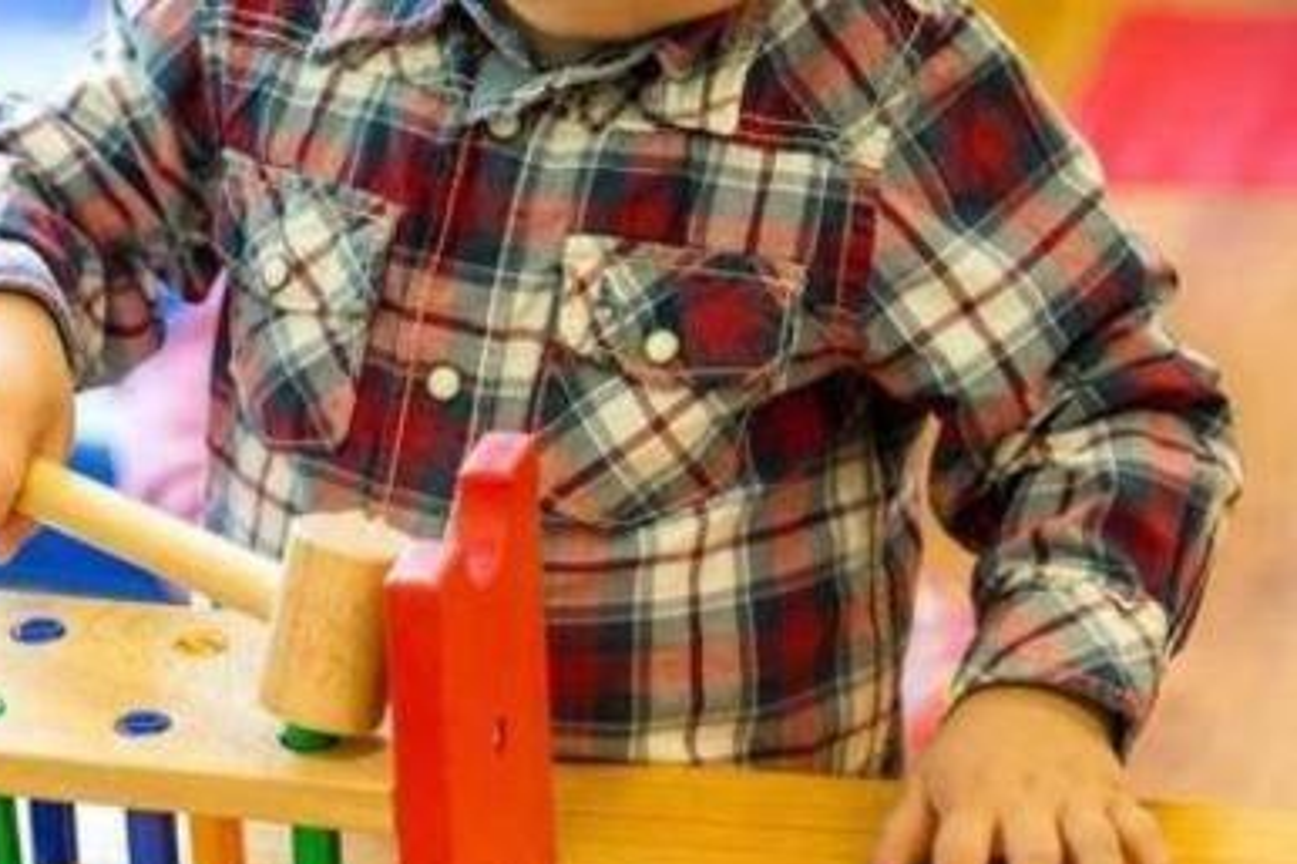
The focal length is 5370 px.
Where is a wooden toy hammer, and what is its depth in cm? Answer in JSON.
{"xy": [257, 586], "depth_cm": 132.4}
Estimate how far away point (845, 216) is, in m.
1.437
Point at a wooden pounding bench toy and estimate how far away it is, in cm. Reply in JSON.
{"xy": [99, 711], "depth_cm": 134.3}
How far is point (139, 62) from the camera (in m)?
1.531
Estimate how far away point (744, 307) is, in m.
1.451
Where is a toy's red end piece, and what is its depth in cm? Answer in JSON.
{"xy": [468, 731], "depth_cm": 129.9}
